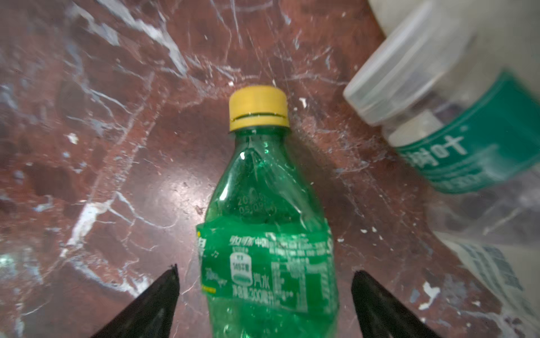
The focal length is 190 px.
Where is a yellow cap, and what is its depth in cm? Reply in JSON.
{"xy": [258, 107], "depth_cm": 8.7}
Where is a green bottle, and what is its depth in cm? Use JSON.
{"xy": [268, 234], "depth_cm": 7.9}
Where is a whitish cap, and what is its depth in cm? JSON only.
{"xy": [388, 84], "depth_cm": 6.6}
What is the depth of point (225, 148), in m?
0.117
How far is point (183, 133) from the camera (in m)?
0.118
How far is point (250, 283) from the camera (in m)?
0.082
